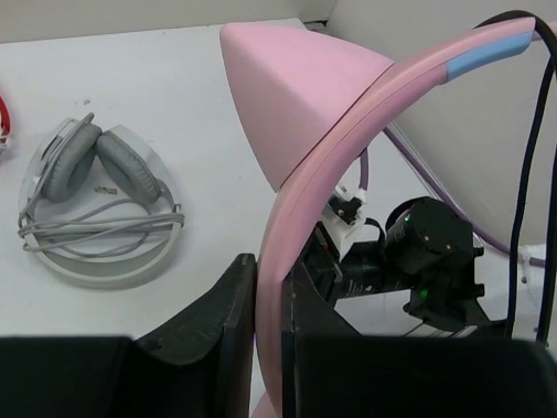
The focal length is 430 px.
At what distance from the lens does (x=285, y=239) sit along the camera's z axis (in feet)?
0.39

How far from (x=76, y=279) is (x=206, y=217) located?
0.20m

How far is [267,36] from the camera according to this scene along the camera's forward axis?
0.406ft

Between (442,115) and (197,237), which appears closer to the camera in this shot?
(197,237)

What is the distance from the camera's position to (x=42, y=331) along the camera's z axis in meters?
0.50

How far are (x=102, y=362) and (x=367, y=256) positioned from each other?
40.8 cm

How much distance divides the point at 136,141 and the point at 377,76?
50.3 centimetres

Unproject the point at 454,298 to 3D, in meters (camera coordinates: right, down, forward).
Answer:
(0.176, 0.089, 0.425)

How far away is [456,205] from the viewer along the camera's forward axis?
872 millimetres

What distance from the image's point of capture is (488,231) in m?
0.85

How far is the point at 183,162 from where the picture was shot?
2.264ft

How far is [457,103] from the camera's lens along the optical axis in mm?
832

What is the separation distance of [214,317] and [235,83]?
0.231 feet

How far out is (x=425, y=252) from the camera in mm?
377

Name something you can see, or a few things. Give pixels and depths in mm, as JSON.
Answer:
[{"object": "headband", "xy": [376, 104], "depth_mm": 110}]

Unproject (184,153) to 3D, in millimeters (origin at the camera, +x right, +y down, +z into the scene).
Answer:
(-150, -88, 699)

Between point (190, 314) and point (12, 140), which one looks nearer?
point (190, 314)

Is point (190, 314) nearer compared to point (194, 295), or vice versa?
point (190, 314)
